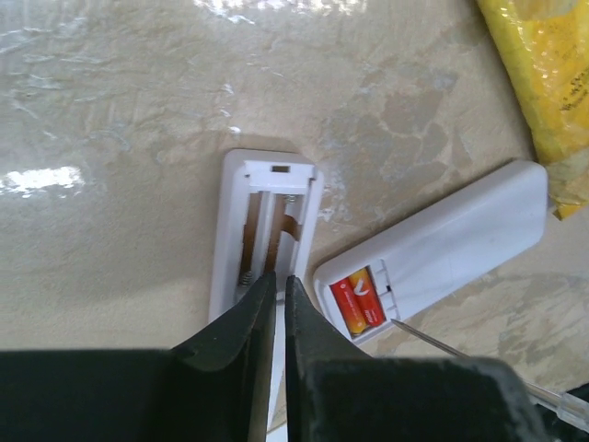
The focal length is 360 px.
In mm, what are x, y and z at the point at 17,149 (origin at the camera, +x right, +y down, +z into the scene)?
(-91, -24, 114)

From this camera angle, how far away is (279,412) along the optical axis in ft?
0.723

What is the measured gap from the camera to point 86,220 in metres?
0.131

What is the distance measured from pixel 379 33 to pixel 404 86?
0.080 feet

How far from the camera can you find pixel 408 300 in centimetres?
18.7

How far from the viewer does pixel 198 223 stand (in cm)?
14.7

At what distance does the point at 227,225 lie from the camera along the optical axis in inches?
5.07

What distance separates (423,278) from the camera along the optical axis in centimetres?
18.4

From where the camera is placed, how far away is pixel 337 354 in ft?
0.245

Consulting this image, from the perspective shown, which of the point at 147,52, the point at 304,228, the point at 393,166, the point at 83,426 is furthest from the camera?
the point at 393,166

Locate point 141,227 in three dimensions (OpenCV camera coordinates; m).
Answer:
(-0.062, 0.002, 0.139)

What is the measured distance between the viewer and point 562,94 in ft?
0.515

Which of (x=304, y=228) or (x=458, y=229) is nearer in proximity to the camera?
(x=304, y=228)

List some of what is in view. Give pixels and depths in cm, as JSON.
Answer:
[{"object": "narrower white bar", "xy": [267, 226], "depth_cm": 14.3}]

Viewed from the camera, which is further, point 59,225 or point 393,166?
point 393,166

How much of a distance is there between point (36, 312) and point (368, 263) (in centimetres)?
14.0

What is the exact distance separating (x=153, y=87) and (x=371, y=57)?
3.26 inches

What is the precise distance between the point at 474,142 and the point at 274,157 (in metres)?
0.109
